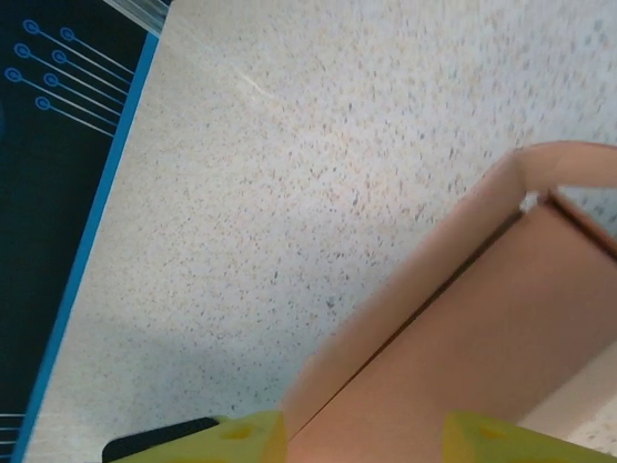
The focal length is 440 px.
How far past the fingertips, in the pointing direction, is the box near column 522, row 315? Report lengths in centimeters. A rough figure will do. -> Close to 4 cm.
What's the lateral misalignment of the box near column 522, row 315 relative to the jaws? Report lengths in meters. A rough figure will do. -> 0.04 m to the right to line up with the box near column 522, row 315.
